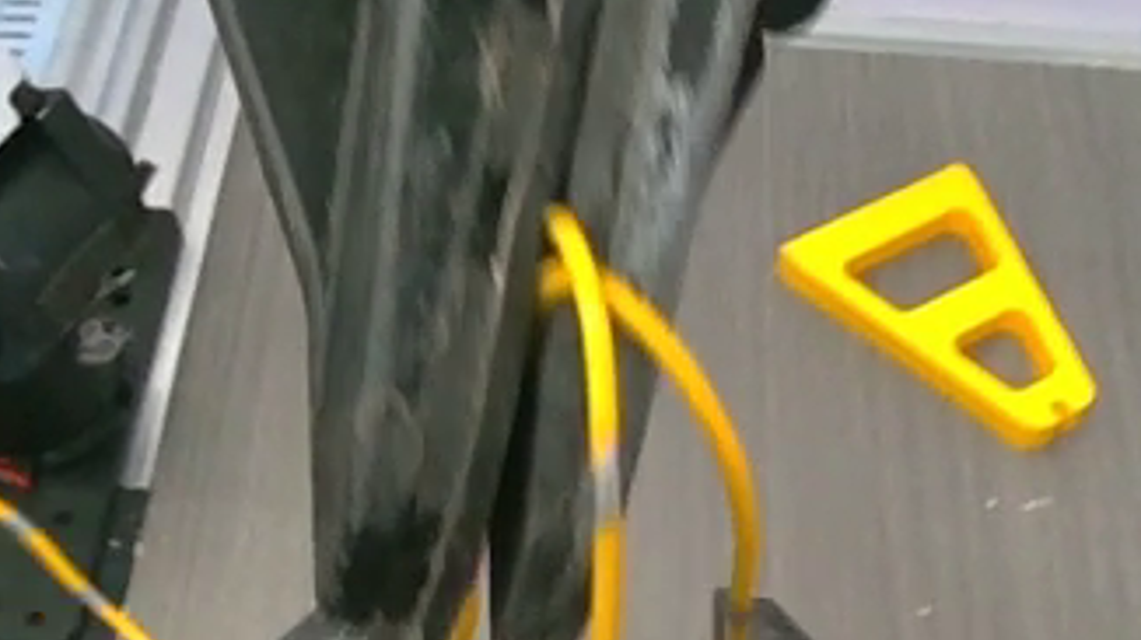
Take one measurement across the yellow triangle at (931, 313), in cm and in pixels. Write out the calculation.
Actual size ≈ 11.4 cm
Opposite edges: (868, 207), (1005, 439)
Size in pixels = √((1005 - 868)² + (439 - 207)²) = 269 px
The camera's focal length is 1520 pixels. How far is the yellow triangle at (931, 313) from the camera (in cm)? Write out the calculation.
Depth = focal length × actual size / size in pixels = 1520 × 11.4 / 269 = 64.4 cm
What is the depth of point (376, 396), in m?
0.092
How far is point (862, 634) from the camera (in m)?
0.542
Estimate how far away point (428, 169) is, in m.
0.089
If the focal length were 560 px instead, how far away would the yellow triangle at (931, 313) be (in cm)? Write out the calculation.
Depth = focal length × actual size / size in pixels = 560 × 11.4 / 269 = 23.7 cm
